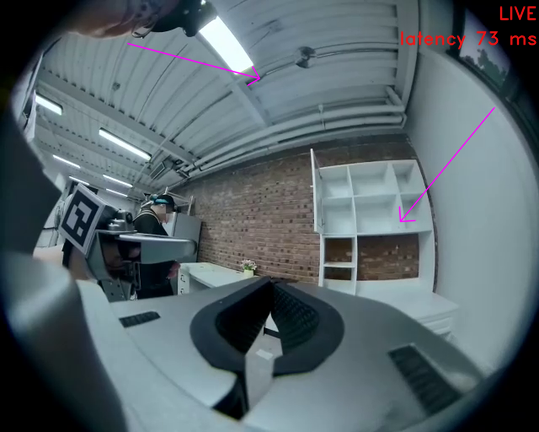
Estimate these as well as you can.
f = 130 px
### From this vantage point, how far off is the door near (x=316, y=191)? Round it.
3 feet

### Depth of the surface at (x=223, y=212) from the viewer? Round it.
7 feet

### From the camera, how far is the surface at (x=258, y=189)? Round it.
6 feet

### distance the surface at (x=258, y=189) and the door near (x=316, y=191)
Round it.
4 feet

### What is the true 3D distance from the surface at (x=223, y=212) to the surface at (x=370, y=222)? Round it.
7 feet

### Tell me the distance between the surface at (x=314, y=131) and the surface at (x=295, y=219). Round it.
4 feet

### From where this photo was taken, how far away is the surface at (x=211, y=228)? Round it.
7 feet

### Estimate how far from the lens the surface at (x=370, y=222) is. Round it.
3 feet

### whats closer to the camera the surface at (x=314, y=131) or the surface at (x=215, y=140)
the surface at (x=314, y=131)

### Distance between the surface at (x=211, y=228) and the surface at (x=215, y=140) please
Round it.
5 feet

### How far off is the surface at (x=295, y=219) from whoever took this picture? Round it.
5 feet

